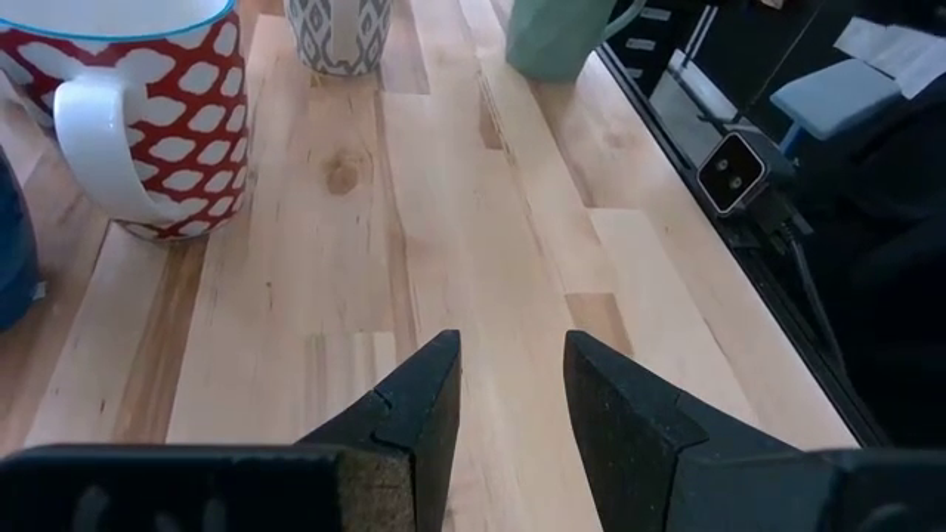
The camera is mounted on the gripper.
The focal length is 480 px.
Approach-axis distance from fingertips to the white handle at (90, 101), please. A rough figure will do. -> 6 centimetres.
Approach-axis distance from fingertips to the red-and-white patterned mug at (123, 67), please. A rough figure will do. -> 7 centimetres.
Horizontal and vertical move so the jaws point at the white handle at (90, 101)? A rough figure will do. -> Left by 13 centimetres and up by 5 centimetres.
